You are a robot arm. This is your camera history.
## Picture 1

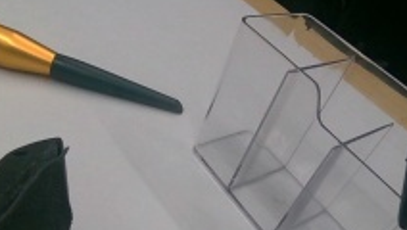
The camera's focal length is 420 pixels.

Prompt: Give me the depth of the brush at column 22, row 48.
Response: Estimated at 0.286 metres.

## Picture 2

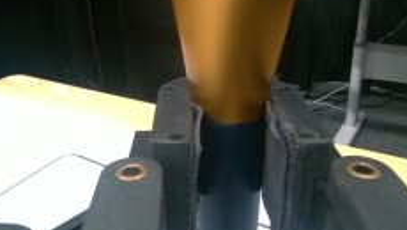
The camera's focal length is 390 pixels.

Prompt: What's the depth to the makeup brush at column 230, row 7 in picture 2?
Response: Close to 0.079 metres.

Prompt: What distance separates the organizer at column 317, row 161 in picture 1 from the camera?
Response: I'd say 0.204 metres.

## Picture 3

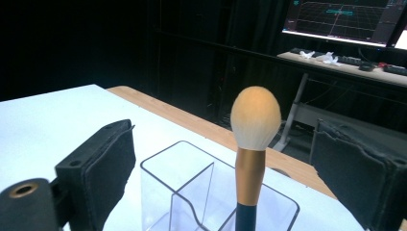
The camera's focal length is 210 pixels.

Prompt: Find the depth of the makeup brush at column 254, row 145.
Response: About 0.162 metres.

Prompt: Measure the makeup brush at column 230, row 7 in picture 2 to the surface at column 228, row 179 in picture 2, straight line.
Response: roughly 0.041 metres

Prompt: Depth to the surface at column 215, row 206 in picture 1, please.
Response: Estimated at 0.260 metres.

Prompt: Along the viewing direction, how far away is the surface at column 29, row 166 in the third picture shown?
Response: Close to 0.298 metres.

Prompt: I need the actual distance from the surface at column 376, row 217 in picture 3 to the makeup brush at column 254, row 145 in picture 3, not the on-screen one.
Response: roughly 0.099 metres

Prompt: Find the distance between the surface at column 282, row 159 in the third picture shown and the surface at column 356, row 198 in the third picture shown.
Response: Best guess: 0.384 metres.

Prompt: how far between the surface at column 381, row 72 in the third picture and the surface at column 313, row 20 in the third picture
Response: Just about 0.527 metres.

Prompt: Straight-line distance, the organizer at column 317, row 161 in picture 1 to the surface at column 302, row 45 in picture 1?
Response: 0.088 metres or so.

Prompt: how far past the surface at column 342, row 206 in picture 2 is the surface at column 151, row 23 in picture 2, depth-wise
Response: by 1.414 metres

